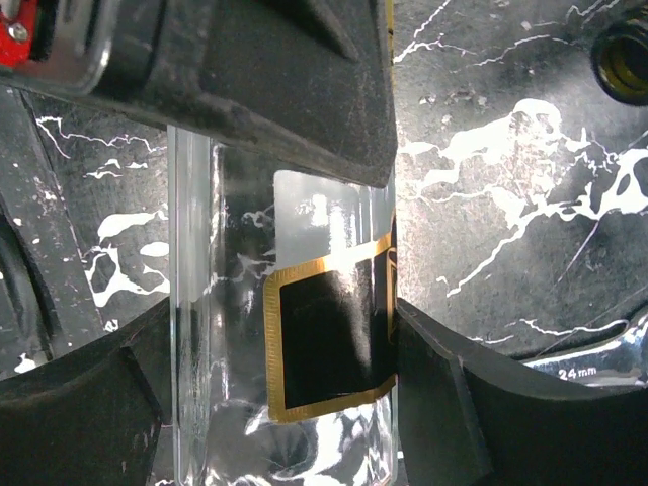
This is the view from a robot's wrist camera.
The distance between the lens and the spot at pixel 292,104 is 77 millimeters.
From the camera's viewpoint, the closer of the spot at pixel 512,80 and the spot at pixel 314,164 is the spot at pixel 314,164.
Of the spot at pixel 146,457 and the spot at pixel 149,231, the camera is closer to the spot at pixel 146,457.
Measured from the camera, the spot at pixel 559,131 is 193 millimeters away.
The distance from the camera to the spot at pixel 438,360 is 92 millimeters.
